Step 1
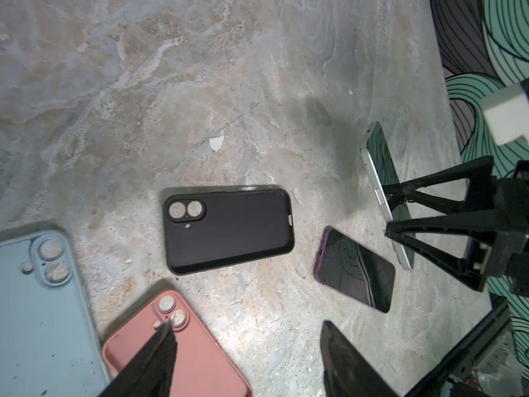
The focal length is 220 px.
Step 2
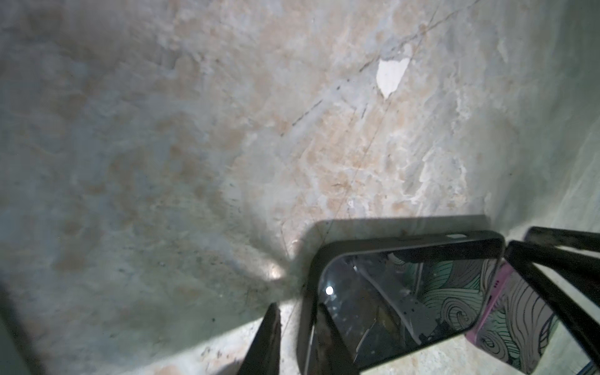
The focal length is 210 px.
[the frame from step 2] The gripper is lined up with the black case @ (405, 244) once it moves 6 cm right and 2 cm up.
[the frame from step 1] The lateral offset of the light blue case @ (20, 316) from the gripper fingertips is 17 cm left.
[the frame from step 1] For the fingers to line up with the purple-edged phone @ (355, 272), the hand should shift 16 cm right.
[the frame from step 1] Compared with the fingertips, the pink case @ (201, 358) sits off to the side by 4 cm left.
